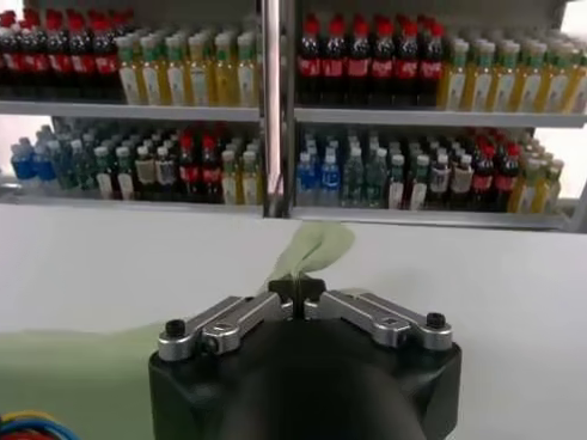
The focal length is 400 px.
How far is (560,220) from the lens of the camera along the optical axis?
125.1cm

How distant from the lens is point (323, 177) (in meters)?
1.296

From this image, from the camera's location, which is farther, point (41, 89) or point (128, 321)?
point (41, 89)

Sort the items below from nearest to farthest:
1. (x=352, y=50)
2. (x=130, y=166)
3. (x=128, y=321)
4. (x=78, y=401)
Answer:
(x=78, y=401)
(x=128, y=321)
(x=352, y=50)
(x=130, y=166)

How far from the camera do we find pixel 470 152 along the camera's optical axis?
130.0 centimetres

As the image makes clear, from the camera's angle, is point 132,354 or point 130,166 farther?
point 130,166

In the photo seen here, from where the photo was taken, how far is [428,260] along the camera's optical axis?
41.4 centimetres

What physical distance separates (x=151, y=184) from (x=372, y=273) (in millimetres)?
1135

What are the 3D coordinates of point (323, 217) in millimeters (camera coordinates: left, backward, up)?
(-99, -1300, 9)

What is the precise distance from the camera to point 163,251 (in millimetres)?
427

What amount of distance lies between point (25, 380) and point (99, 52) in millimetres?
1166

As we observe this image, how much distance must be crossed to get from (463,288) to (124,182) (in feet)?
4.096

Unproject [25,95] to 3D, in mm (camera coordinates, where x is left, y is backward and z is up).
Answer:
(851, -1286, 397)

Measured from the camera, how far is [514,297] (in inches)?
14.38

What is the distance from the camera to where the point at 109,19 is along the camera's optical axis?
1271 mm

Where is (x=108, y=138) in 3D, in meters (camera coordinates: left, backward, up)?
(0.663, -1.442, 0.293)

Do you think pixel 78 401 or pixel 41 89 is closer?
pixel 78 401

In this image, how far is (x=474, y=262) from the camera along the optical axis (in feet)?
1.348

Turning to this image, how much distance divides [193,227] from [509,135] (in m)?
1.306

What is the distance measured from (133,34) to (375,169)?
2.810 feet

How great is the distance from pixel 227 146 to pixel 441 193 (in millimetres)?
731

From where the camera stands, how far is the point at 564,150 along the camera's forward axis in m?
1.618

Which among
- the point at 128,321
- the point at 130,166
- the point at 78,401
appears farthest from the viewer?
the point at 130,166
